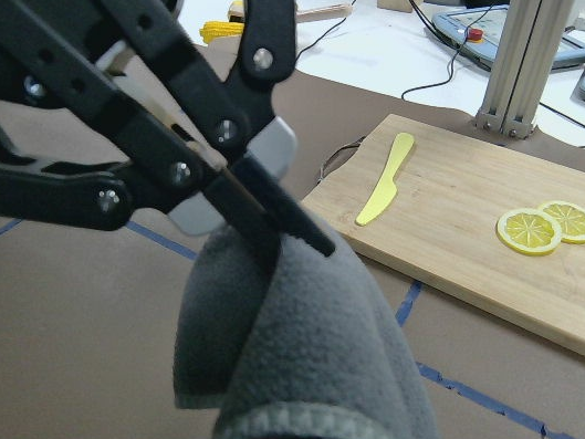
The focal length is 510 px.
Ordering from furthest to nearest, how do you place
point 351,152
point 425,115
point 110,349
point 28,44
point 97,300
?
1. point 425,115
2. point 351,152
3. point 97,300
4. point 110,349
5. point 28,44

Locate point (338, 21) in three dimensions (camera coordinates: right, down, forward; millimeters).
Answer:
(112, -478, 1222)

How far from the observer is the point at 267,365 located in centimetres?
13.2

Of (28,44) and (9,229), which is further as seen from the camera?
(9,229)

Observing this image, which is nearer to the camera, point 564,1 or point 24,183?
point 24,183

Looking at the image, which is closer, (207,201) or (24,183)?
(24,183)

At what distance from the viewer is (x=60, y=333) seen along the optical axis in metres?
0.436

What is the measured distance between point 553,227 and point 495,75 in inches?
8.56

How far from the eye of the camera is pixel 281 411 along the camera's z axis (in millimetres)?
121

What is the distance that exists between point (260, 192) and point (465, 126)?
0.574m

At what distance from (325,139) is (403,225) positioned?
190mm

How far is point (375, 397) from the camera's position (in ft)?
0.414

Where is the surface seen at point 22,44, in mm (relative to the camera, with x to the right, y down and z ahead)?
(-64, -41, 118)

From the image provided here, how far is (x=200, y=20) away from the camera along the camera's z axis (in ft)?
3.926

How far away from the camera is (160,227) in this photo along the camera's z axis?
1.751 feet

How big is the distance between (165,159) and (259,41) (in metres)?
0.042

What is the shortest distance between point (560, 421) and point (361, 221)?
0.770 ft

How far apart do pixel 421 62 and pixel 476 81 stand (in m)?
0.123

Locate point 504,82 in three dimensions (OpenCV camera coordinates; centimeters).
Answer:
(25.6, -16.6, 61.8)

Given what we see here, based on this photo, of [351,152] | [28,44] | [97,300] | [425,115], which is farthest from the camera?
[425,115]

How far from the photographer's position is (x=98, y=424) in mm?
377

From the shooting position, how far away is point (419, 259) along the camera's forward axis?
48.1 cm

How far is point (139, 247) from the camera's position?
513 millimetres
